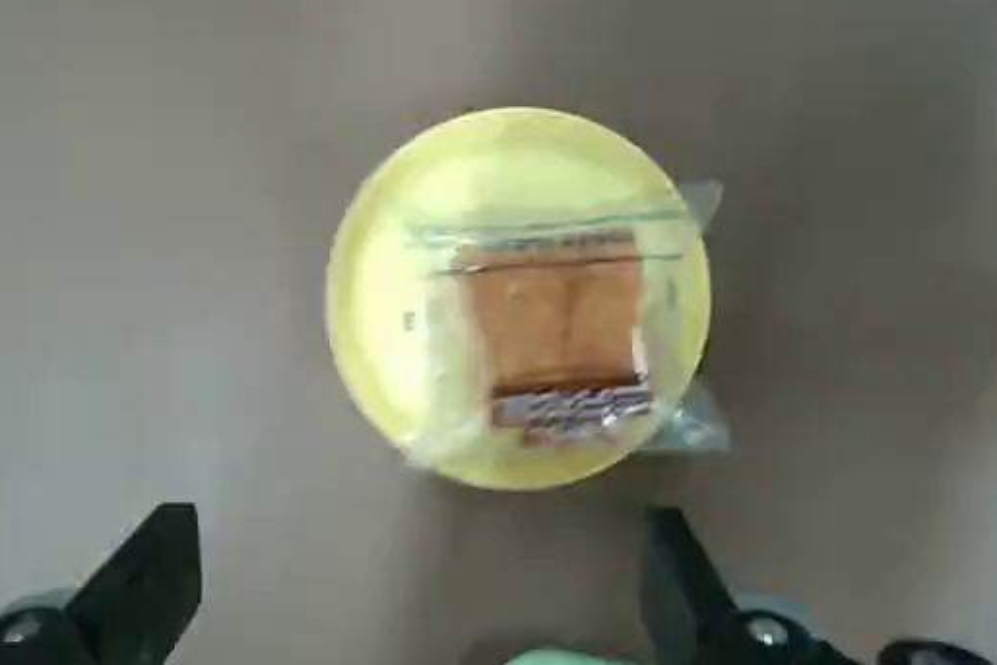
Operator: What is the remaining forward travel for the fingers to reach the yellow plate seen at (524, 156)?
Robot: 24.4 cm
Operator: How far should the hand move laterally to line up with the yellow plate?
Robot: Right by 3.5 cm
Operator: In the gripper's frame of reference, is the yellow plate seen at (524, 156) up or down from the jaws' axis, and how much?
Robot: Up by 8.0 cm
